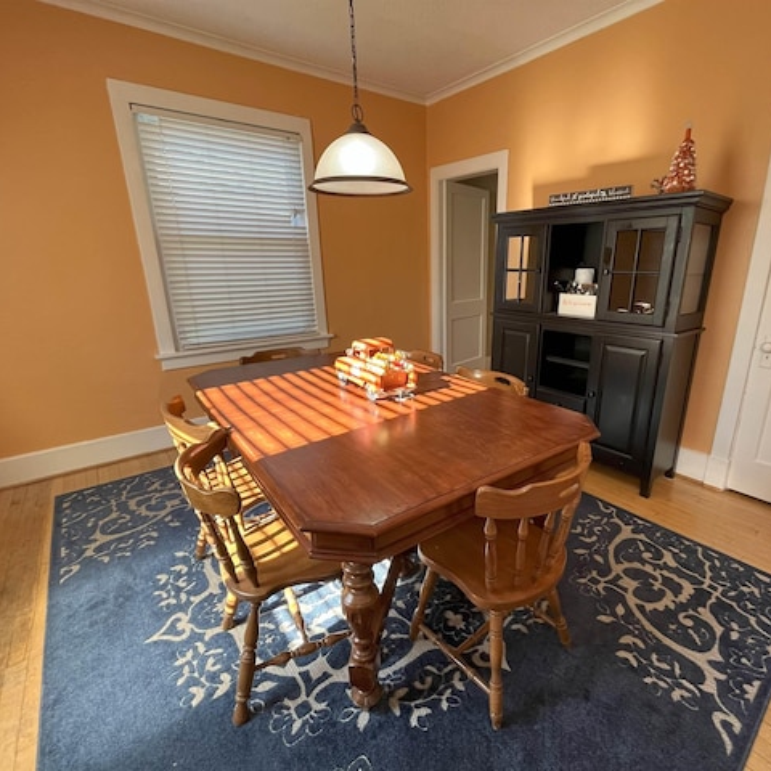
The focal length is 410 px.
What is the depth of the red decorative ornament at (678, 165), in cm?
214.6
